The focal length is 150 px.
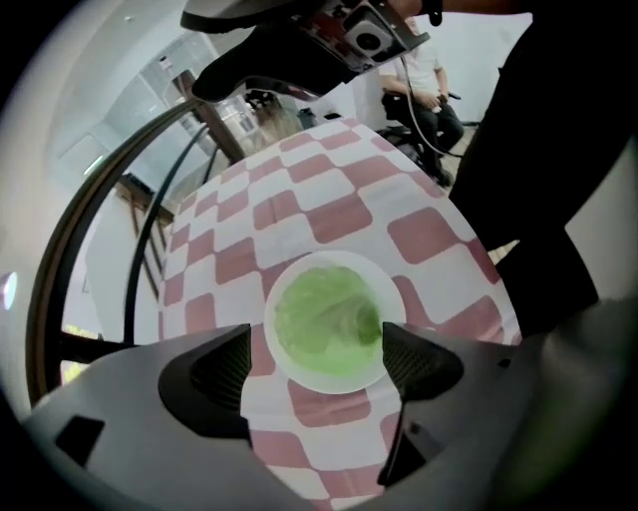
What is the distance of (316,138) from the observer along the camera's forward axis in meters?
0.29

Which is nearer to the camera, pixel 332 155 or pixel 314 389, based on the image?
pixel 314 389

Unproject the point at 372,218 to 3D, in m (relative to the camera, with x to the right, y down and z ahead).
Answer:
(0.068, -0.045, 0.179)

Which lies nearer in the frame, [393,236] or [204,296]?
[393,236]

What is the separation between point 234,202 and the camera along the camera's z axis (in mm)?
263

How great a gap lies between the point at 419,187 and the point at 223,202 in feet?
1.16

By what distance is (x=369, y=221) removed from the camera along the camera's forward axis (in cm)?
17.9

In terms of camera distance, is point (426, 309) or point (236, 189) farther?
point (236, 189)

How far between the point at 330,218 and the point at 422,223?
4.57 inches

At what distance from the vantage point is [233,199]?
268 millimetres

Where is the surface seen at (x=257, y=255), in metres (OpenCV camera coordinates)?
(-0.082, 0.003, 0.198)

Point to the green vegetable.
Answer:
(324, 317)

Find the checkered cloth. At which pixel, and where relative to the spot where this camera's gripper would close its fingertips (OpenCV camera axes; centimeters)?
(334, 216), offset (1.3, -10.3, 8.3)

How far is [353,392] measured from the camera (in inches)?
4.41

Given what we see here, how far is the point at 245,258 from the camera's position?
201 millimetres

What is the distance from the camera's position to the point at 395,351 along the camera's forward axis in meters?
0.07

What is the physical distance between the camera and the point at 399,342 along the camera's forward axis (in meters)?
0.06

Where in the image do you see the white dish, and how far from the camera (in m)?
(328, 384), 0.117 m

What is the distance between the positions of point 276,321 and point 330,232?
0.12m

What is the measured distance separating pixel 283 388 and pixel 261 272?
137mm
